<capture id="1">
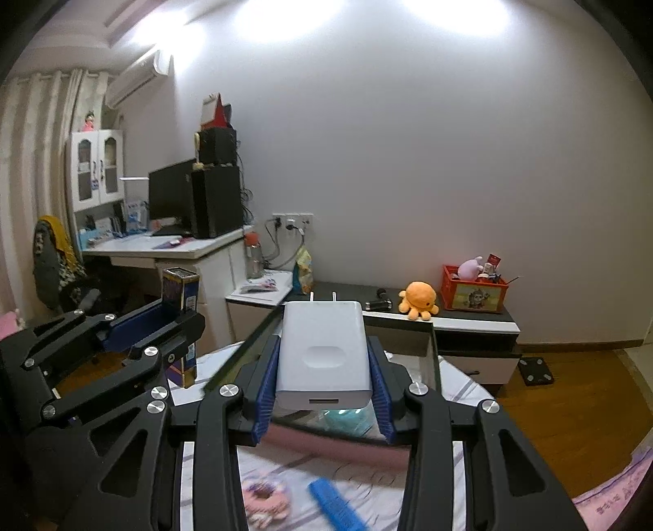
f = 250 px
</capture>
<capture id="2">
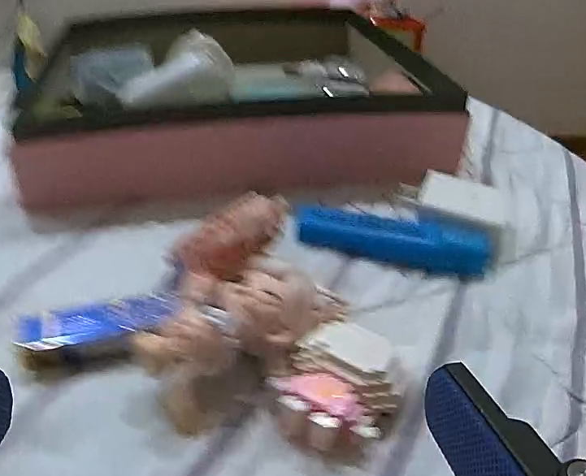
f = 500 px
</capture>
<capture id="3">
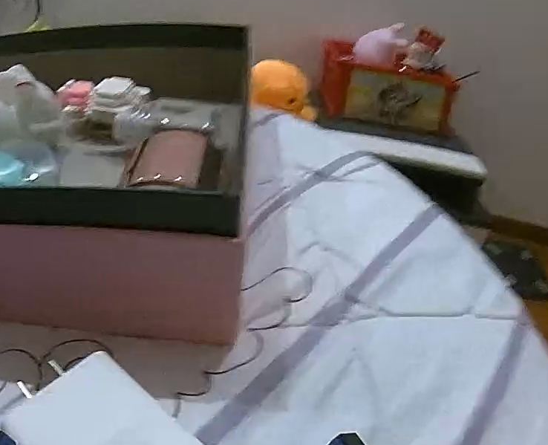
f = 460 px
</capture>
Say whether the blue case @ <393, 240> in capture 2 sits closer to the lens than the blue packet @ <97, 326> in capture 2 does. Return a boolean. false
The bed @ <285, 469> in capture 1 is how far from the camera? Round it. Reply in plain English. Close to 21 centimetres.
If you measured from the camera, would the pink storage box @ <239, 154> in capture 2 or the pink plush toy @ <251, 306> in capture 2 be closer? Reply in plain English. It's the pink plush toy.
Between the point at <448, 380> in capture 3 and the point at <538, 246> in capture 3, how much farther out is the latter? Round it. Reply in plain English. by 140 centimetres
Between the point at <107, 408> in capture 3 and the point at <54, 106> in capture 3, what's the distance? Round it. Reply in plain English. They're about 18 centimetres apart.
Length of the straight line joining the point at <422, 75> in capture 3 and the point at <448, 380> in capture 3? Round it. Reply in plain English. It's about 105 centimetres.
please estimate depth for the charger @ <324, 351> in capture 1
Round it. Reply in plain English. 10 centimetres from the camera.
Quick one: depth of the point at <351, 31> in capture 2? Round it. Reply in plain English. Roughly 46 centimetres from the viewpoint.
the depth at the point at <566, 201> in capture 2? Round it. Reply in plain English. About 30 centimetres from the camera.
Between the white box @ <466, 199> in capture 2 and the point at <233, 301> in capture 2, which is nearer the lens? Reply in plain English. The point at <233, 301> in capture 2 sits closer.
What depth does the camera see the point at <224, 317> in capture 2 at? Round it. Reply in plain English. Maybe 17 centimetres.
